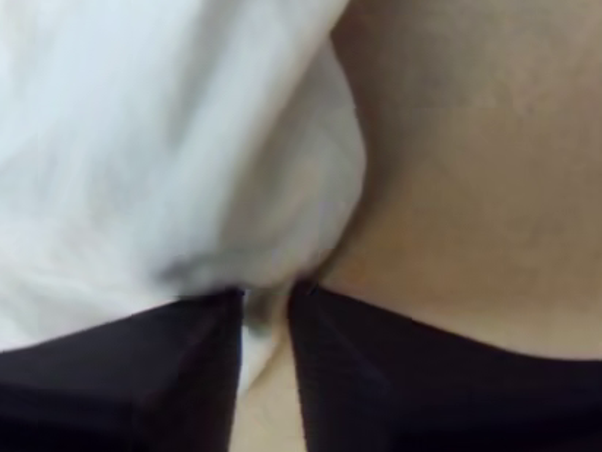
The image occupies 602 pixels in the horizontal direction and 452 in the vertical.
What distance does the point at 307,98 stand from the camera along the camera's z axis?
0.309 ft

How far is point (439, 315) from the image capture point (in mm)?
110

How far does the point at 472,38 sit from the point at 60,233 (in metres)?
0.11

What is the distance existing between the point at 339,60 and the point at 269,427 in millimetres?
102

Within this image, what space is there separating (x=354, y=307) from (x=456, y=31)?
2.11 inches

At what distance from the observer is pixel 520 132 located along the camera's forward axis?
0.09 m

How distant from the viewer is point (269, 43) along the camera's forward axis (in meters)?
0.09

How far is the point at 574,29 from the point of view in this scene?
8.0 cm

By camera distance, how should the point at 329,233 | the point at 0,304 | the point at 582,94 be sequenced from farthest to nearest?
the point at 0,304, the point at 329,233, the point at 582,94

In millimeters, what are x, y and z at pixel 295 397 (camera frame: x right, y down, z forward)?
(-1, 46, 129)

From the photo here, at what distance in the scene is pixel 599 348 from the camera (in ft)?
0.34

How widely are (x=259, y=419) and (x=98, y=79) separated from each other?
10.0 centimetres

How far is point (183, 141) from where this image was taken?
101 mm

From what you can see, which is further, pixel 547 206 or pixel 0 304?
pixel 0 304

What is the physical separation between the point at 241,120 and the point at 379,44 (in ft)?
0.10

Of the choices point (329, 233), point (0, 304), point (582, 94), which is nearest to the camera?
point (582, 94)

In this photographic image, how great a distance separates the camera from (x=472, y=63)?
0.09m

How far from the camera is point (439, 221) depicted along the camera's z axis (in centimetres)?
10.2

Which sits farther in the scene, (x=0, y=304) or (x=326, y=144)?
(x=0, y=304)

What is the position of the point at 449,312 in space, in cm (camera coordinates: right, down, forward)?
(3.3, 2.0, 10.9)

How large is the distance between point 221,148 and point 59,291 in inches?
2.83

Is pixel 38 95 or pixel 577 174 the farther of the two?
pixel 38 95

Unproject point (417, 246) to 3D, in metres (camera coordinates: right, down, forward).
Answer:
(0.025, 0.005, 0.105)
